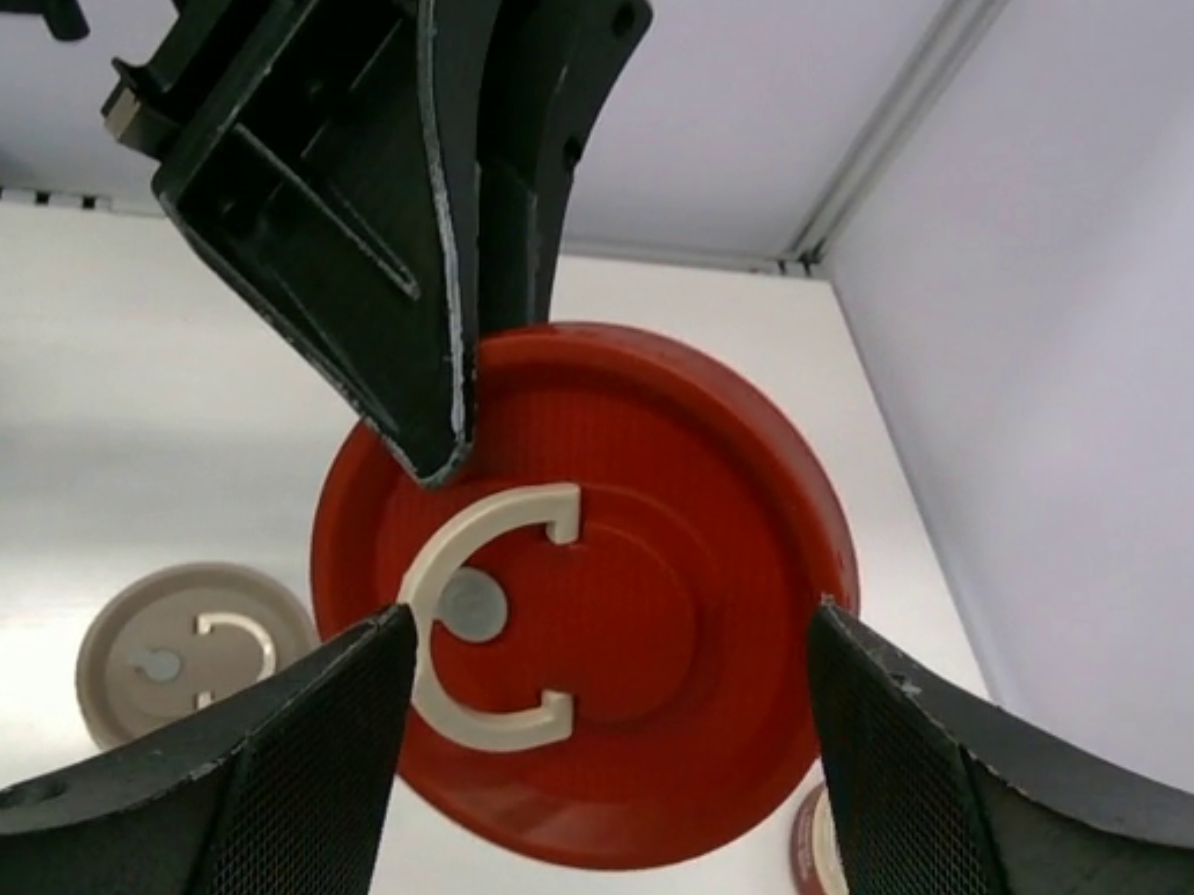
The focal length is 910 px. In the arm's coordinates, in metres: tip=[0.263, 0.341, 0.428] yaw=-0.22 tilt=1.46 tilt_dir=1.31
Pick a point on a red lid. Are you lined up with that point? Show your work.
Red lid: at (665, 620)
Where the gripper would land, going straight down: (522, 719)
Offset right in the picture ≈ 0.020 m
Offset up in the picture ≈ 0.014 m
Picture right, in the arm's axes = (cos(yaw), sin(yaw)) = (cos(-0.22), sin(-0.22)) = (0.976, -0.218)
Picture up, in the arm's axes = (-sin(yaw), cos(yaw)) = (0.218, 0.976)
Move = offset right × picture right + offset up × picture up = 0.020 × (0.976, -0.218) + 0.014 × (0.218, 0.976) = (0.023, 0.009) m
New position = tip + move = (0.263, 0.341) + (0.023, 0.009) = (0.286, 0.350) m
Length of the move = √(0.023² + 0.009²) = 0.025 m
Lined up (within 0.02 m)? 0.025 ≥ 0.02, so no
